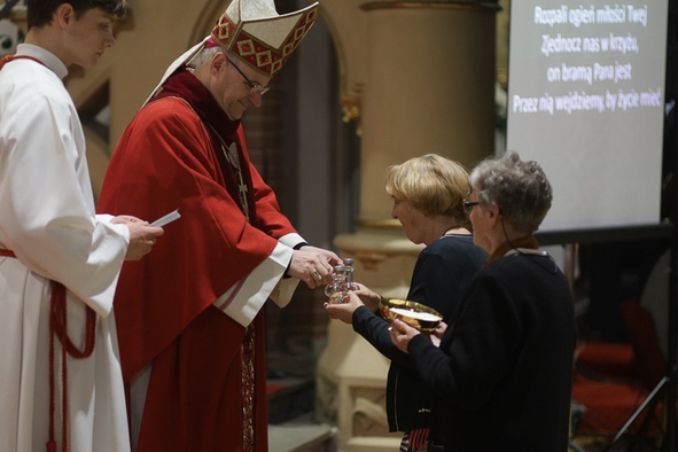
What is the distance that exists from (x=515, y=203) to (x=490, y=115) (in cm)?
333

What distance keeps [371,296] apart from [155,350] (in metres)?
0.58

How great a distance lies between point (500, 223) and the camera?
2.81 metres

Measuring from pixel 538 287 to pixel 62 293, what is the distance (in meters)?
1.05

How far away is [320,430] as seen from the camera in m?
6.05

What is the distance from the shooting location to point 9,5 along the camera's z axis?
20.4 ft

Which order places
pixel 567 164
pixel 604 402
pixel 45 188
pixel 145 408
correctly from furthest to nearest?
1. pixel 604 402
2. pixel 567 164
3. pixel 145 408
4. pixel 45 188

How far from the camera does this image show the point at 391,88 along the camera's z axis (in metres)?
5.93

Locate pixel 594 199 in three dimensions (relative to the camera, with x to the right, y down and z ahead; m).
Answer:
(1.13, -0.12, 5.60)

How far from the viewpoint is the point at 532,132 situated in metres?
5.22

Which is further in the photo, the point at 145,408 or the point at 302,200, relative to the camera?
the point at 302,200

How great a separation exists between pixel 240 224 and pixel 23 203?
79cm

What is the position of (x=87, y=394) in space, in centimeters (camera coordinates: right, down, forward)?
(-57, 38, 283)

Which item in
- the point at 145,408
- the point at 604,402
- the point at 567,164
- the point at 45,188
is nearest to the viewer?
the point at 45,188

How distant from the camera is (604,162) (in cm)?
562

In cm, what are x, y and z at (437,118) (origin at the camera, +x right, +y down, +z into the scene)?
(46, -50, 591)

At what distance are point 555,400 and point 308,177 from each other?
508 centimetres

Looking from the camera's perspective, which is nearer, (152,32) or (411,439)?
(411,439)

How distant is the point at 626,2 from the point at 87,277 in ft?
11.6

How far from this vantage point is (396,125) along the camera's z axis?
593 centimetres

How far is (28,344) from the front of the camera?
2763 millimetres

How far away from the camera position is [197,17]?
20.8 feet

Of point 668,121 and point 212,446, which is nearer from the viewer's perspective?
point 212,446
